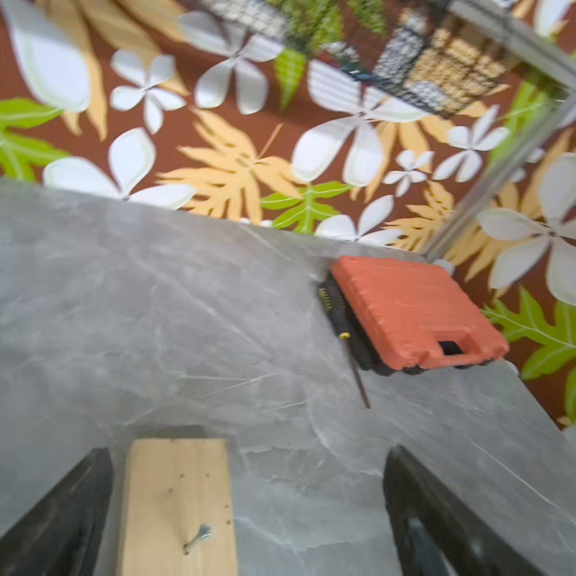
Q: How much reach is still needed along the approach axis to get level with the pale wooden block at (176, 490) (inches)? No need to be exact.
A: 4 in
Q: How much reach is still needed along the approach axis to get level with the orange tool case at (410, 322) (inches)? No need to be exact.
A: 13 in
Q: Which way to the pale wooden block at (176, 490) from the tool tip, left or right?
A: Left
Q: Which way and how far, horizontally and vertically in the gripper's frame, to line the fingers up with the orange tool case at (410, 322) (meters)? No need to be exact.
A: Right: 0.24 m, then down: 0.17 m
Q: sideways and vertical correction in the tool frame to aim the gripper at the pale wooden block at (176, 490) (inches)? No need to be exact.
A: Left: 2 in, then down: 6 in
